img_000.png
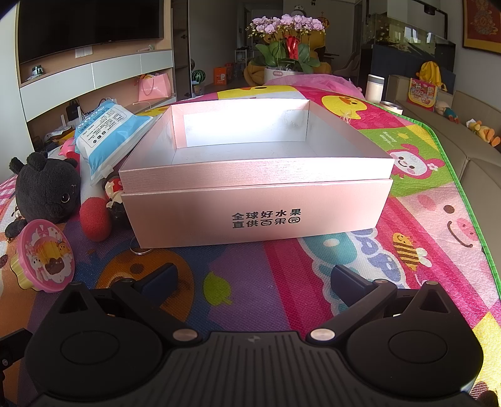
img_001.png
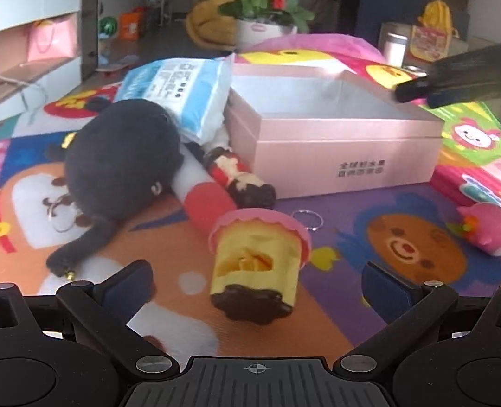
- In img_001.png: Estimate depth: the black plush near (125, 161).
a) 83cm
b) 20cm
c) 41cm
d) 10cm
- b
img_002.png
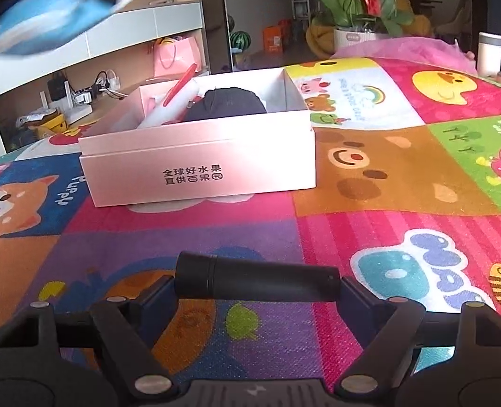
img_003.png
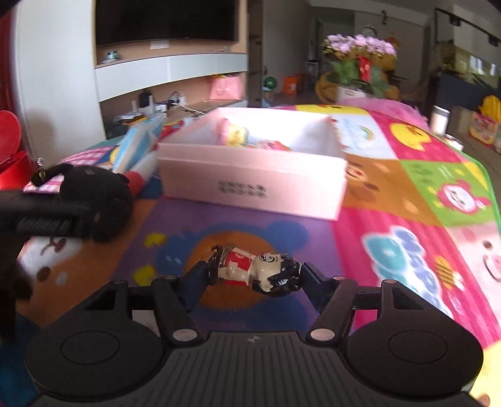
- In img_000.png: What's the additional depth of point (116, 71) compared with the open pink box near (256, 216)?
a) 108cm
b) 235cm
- a
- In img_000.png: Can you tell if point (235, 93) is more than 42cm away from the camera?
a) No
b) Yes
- b
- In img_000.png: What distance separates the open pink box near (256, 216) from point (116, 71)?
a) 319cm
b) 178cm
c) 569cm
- b
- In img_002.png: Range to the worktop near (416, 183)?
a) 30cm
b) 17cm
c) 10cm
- a
